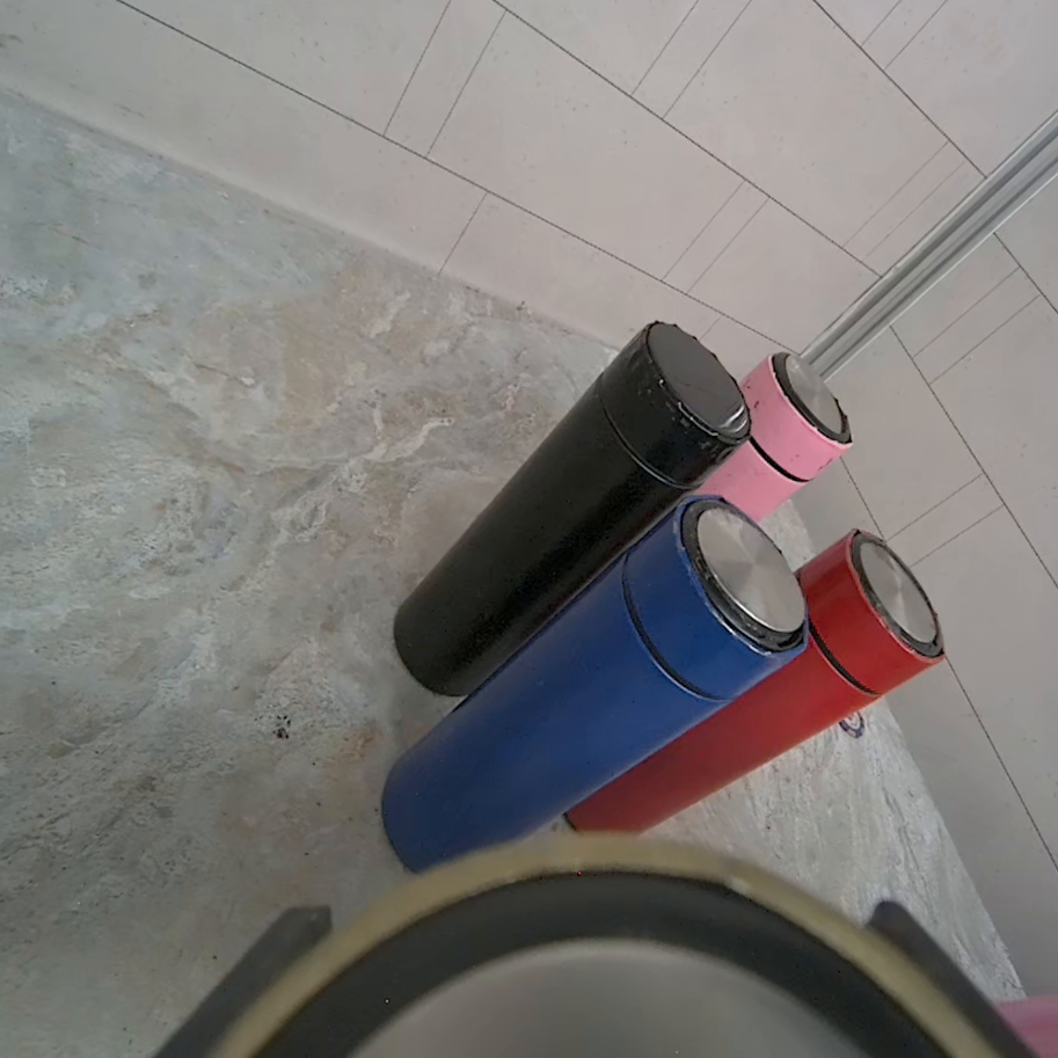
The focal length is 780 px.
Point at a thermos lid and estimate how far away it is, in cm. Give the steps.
Pixel: (744, 570)
Edge pixels: (710, 502), (782, 646)
Apparent size = √((782 − 710)² + (646 − 502)²) = 161 px
True size ≈ 5.3 cm
Depth = focal length × true size / apparent size = 780 × 5.3 / 161 = 25.7 cm
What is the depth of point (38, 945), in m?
0.271
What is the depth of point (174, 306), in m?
0.467
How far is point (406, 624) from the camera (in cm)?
42.4
